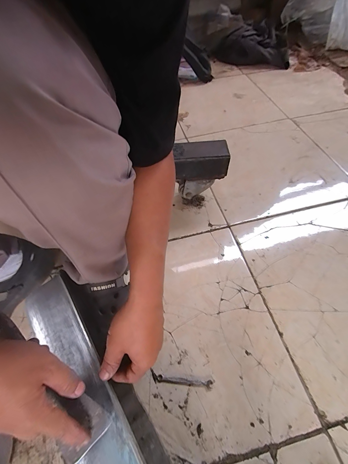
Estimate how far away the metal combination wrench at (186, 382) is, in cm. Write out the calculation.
Edge pixels: (153, 379), (213, 384)
Real size across the line of sight ≈ 10.5 cm
Size in pixels = √((213 - 153)² + (384 - 379)²) = 60 px
Focal length ≈ 220 px
Depth = focal length · real size / size in pixels = 220 · 10.5 / 60 = 38.5 cm
